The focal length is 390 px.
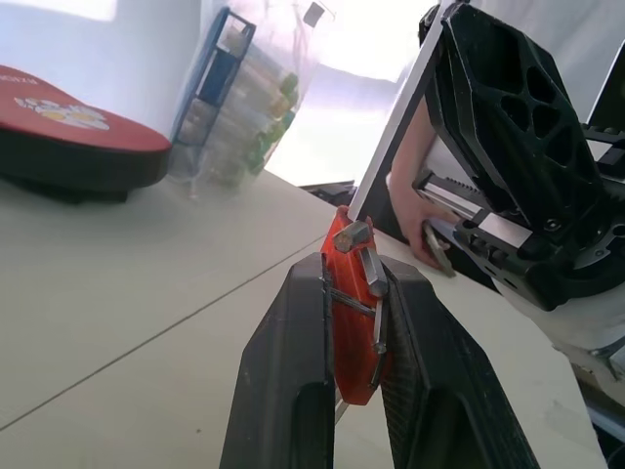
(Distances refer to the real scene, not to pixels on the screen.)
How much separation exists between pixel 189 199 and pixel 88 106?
16.4 centimetres

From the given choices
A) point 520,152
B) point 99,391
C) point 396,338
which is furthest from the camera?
point 99,391

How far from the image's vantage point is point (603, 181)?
10.8 centimetres

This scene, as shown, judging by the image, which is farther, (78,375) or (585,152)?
(78,375)

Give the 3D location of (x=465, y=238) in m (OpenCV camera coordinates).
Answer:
(0.054, 0.001, 0.136)

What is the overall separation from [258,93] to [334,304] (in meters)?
0.519

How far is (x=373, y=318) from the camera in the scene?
0.077m

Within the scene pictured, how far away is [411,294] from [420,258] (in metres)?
0.621

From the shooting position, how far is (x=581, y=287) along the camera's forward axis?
116 millimetres

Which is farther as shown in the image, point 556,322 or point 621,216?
point 556,322

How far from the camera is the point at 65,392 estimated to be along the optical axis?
0.712ft

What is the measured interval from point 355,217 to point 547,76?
2.29 inches

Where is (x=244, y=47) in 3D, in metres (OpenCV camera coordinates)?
(-0.091, -0.255, 0.515)

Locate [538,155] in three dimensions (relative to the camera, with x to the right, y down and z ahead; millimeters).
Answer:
(55, -20, 93)

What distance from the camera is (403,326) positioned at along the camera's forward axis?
6.7 centimetres

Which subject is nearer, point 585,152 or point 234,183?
point 585,152

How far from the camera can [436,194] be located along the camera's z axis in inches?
6.21

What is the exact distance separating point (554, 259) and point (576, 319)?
0.044m

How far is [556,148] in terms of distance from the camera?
3.86 inches

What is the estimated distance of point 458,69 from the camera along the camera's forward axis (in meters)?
0.087

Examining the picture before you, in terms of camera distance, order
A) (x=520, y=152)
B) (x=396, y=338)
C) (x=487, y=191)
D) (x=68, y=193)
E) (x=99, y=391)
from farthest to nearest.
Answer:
(x=68, y=193), (x=99, y=391), (x=487, y=191), (x=520, y=152), (x=396, y=338)

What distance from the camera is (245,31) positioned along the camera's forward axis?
517 millimetres

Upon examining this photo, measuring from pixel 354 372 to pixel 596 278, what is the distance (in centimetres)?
8.6
